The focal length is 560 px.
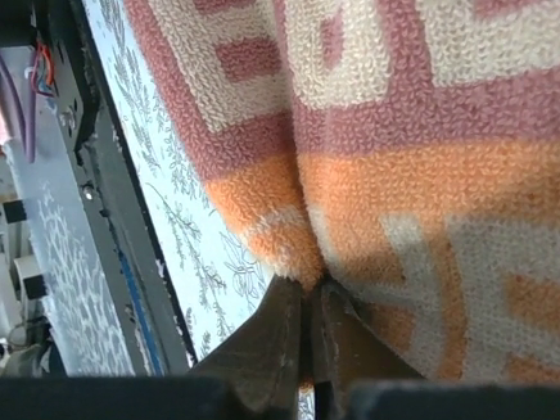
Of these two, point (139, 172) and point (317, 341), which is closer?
point (317, 341)

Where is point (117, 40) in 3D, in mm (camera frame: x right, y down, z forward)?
(-79, -83, 277)

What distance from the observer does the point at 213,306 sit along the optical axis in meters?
0.243

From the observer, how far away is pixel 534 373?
8.7 cm

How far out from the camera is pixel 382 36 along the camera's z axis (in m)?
0.094

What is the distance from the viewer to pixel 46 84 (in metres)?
0.409

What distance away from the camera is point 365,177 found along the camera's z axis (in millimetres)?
106

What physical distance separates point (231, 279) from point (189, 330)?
0.071 meters

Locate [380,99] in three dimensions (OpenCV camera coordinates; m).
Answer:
(0.018, -0.019, 0.098)

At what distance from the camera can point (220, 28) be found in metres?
0.126

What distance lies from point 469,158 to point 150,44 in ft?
0.261

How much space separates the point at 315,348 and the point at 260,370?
0.042 feet

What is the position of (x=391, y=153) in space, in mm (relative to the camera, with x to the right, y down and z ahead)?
(20, -10, 99)

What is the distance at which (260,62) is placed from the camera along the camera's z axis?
0.415ft

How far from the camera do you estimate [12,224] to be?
797 mm

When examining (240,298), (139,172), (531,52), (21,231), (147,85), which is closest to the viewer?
(531,52)

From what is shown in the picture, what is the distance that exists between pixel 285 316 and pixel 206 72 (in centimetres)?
5.8

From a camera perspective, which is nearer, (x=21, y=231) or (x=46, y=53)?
(x=46, y=53)

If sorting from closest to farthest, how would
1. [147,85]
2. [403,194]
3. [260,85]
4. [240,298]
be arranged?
[403,194]
[260,85]
[240,298]
[147,85]

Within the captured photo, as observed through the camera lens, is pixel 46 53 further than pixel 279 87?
Yes

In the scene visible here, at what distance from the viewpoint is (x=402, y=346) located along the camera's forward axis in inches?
4.47
